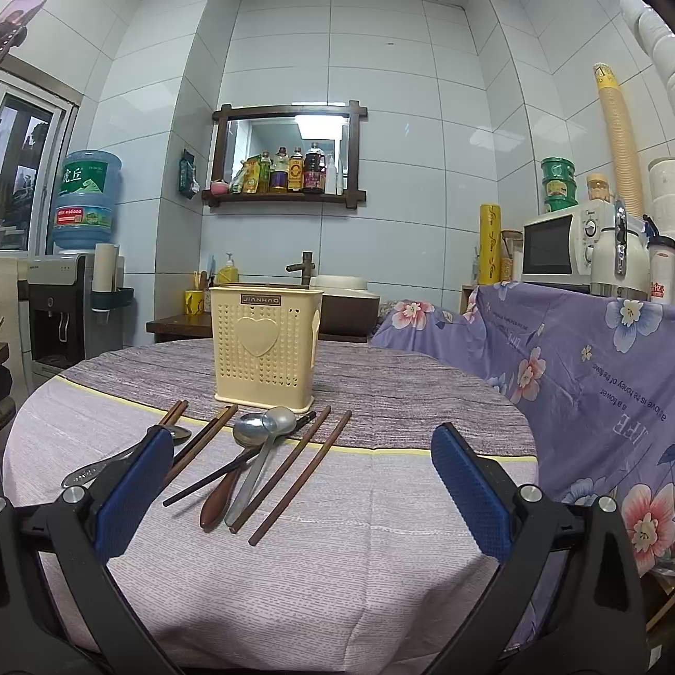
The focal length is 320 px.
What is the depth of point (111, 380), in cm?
45.8
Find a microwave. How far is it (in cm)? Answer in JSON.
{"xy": [559, 240], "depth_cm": 72.6}
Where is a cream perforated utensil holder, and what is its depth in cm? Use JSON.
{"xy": [265, 329], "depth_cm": 39.3}
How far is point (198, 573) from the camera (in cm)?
14.5
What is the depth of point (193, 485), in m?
0.225
